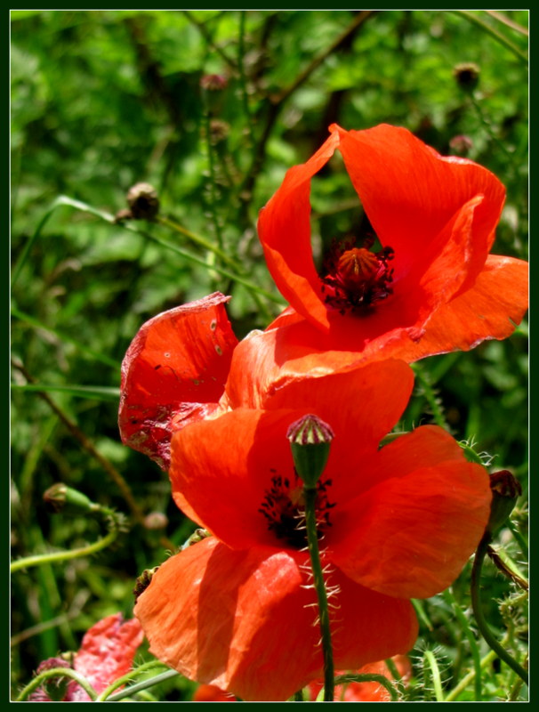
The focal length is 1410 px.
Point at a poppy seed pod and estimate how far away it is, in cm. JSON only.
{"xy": [309, 448], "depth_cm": 29.0}
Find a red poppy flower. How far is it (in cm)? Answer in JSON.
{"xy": [263, 542], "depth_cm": 32.3}
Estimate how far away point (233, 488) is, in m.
0.32
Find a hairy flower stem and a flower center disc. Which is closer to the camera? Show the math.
Hairy flower stem: pixel (319, 588), depth ≈ 28.2 cm
Flower center disc: pixel (293, 510), depth ≈ 33.2 cm
Compare the depths: 28.2 < 33.2
Closer: hairy flower stem
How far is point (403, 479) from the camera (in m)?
0.31
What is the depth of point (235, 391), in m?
0.32
